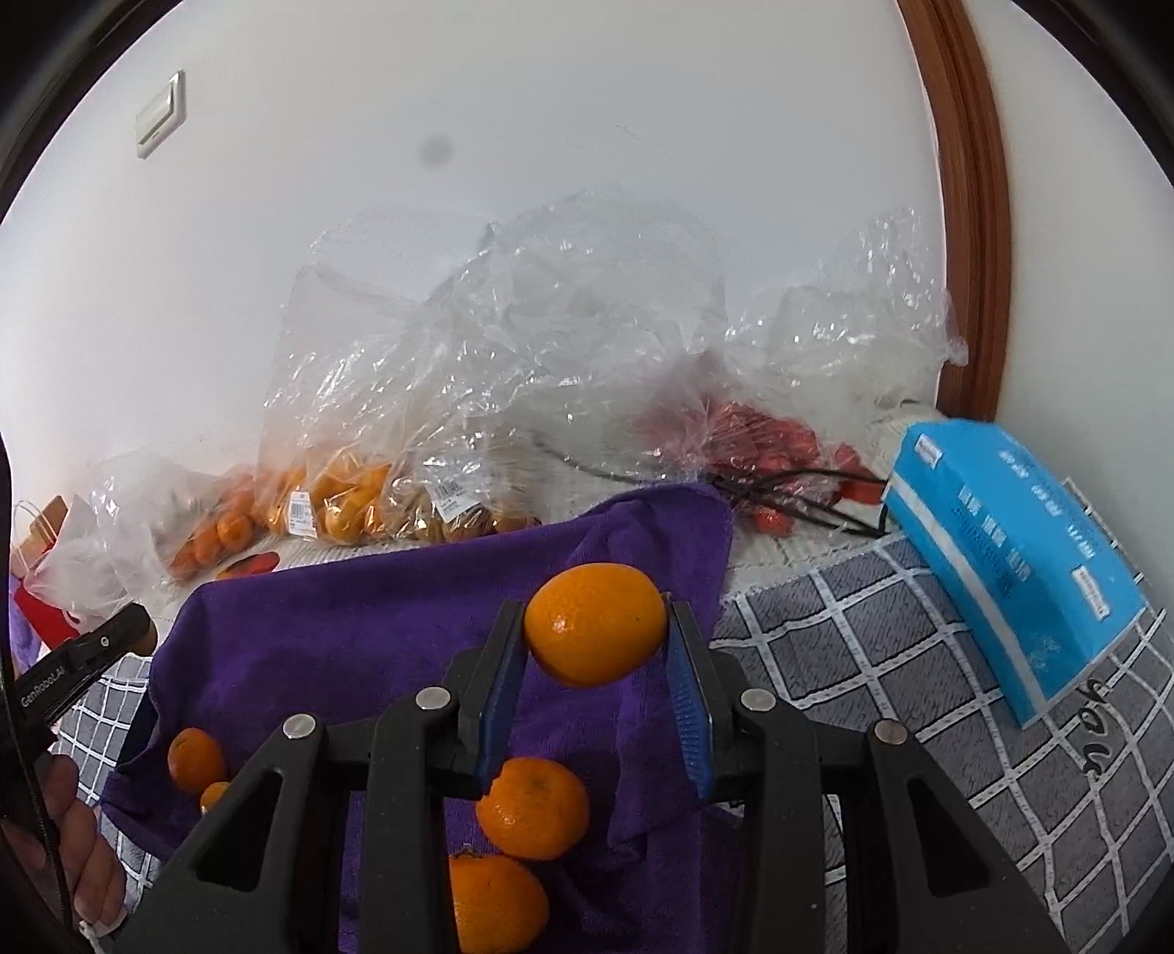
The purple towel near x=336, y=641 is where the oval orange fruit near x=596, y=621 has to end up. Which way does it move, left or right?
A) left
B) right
A) left
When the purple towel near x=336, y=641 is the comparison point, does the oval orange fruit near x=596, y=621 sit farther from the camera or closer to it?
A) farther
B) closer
B) closer
